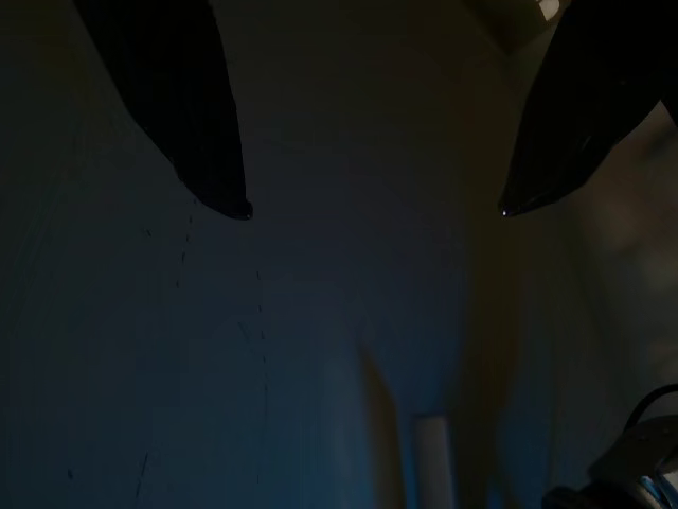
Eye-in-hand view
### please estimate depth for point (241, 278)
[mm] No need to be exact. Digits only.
238

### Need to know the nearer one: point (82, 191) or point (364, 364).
point (82, 191)

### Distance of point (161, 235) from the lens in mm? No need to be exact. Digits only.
213

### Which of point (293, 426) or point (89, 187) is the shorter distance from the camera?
point (89, 187)

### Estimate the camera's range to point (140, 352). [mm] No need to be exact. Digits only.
188

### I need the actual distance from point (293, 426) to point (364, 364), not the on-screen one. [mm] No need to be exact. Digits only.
70

